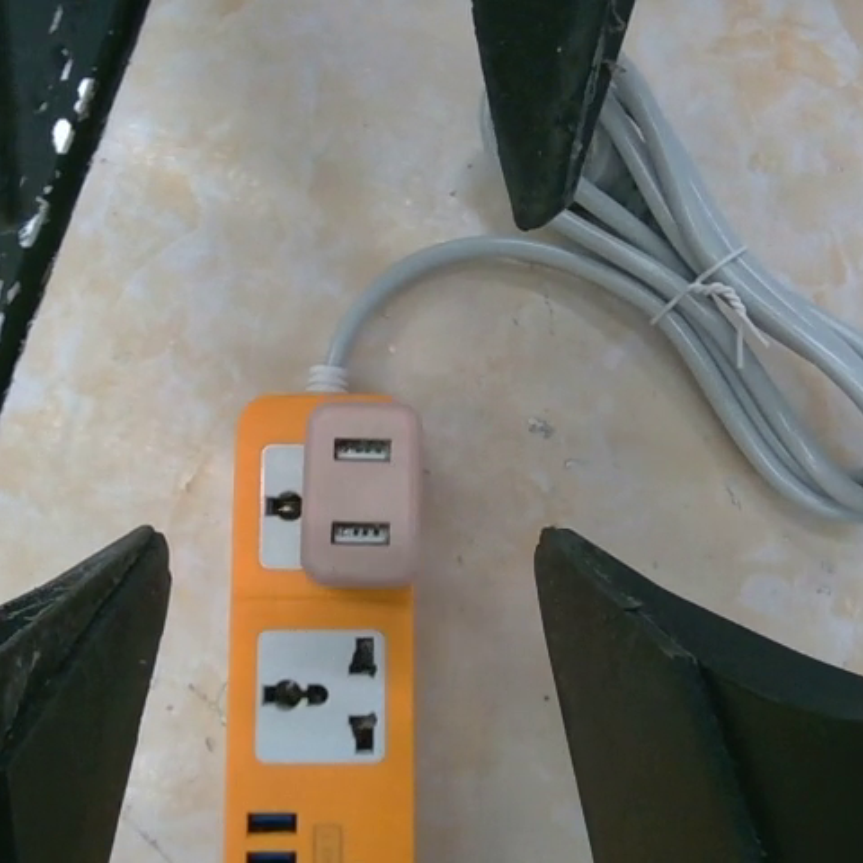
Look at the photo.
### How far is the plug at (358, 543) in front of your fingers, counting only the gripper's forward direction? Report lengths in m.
0.009 m.

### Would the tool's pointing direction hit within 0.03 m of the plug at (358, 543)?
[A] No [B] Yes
B

